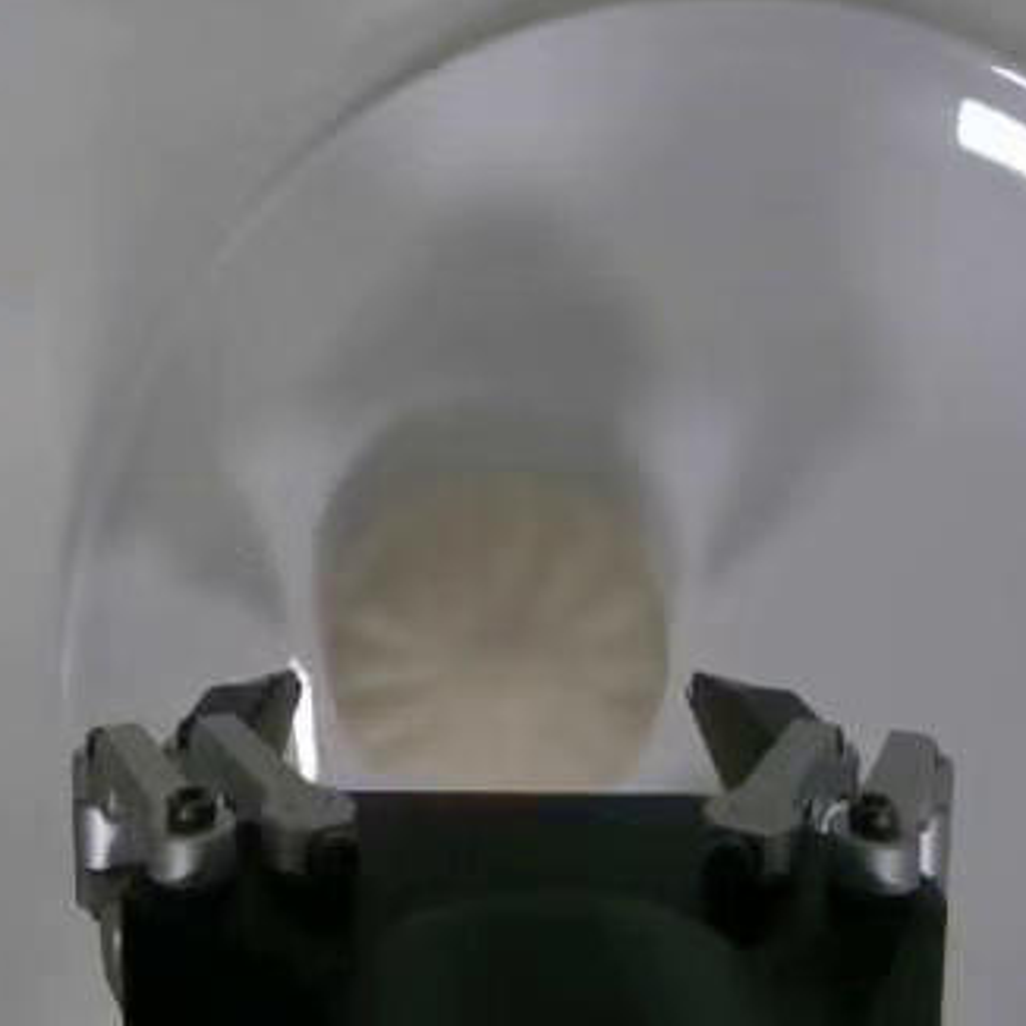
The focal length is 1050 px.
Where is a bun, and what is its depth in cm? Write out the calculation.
Pixel: (486, 621)
Opposite edges: (322, 631), (665, 631)
Size in the image = 665 - 322 = 343 px
Physical size ≈ 8.4 cm
Distance = focal length * physical size / size in the image = 1050 * 8.4 / 343 = 25.7 cm
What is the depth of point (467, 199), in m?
0.246
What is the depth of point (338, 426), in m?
0.250
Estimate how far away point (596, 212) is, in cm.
25.3
